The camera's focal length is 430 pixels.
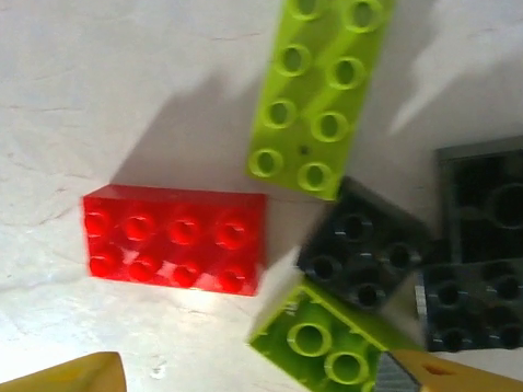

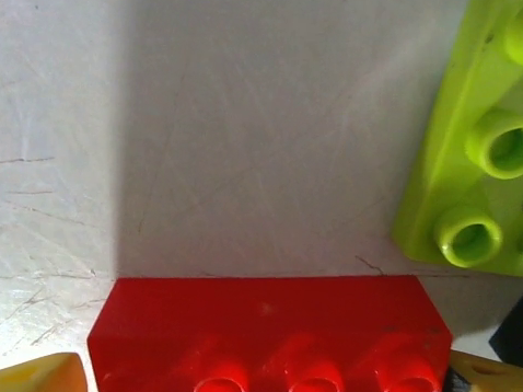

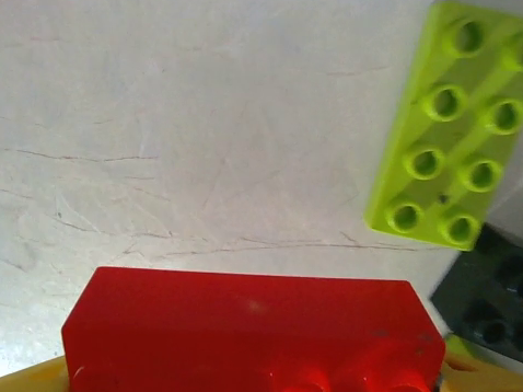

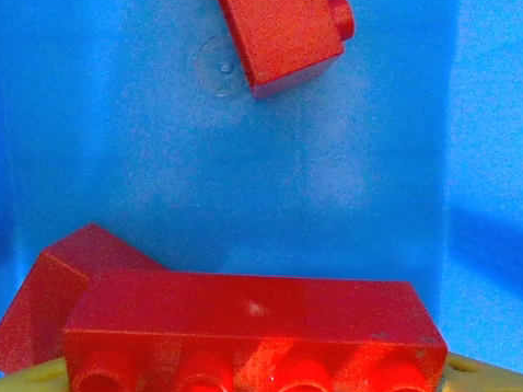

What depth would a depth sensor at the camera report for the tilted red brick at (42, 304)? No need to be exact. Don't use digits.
four inches
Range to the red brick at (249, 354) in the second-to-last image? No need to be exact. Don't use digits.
three inches
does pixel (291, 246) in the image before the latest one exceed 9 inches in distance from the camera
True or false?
false
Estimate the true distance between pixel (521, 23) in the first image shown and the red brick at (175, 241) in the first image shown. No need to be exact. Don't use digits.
five inches
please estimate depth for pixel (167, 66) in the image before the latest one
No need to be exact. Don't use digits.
five inches
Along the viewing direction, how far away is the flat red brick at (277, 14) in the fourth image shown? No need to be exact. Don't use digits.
four inches
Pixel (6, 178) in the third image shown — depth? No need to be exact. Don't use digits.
five inches
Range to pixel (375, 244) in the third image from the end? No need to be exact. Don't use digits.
three inches
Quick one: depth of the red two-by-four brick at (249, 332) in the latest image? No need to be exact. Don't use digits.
three inches
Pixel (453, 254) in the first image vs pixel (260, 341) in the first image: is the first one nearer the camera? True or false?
true
